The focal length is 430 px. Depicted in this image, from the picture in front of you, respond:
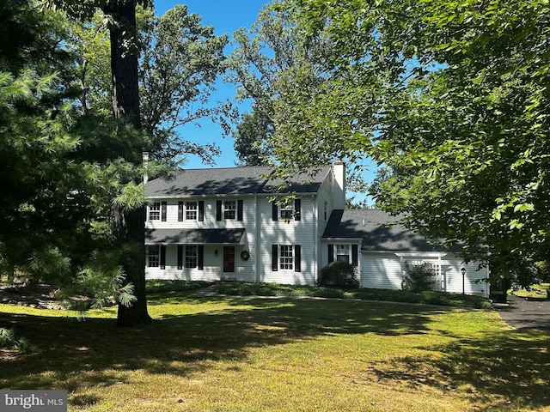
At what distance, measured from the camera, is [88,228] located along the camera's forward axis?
252 inches

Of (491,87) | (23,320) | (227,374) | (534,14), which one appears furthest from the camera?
(23,320)

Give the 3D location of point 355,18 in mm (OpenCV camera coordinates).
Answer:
(1499, -3504, 7969)

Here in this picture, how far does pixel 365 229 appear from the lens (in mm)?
25844

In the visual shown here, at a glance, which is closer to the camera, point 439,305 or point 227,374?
point 227,374

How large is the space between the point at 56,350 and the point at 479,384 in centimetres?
670

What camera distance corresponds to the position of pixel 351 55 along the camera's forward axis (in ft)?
32.5

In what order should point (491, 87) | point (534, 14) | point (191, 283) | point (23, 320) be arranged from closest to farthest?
point (534, 14)
point (491, 87)
point (23, 320)
point (191, 283)

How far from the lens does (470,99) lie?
23.6ft

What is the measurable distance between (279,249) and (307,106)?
576 inches

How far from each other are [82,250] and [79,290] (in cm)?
83

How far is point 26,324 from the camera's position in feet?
28.4

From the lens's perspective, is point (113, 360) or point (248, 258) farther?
point (248, 258)

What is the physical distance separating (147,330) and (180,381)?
12.6 feet

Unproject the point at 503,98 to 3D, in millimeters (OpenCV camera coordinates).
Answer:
(3825, -1808, 7160)

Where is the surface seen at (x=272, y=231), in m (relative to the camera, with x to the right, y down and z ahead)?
(-0.13, 1.55, 26.03)

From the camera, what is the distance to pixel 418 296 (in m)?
19.5

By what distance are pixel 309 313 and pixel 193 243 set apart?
12991 millimetres

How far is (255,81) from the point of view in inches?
1516

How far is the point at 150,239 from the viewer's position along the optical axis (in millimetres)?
27219

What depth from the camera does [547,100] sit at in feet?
16.6

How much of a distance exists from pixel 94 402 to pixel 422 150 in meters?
4.86

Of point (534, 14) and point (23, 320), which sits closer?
point (534, 14)
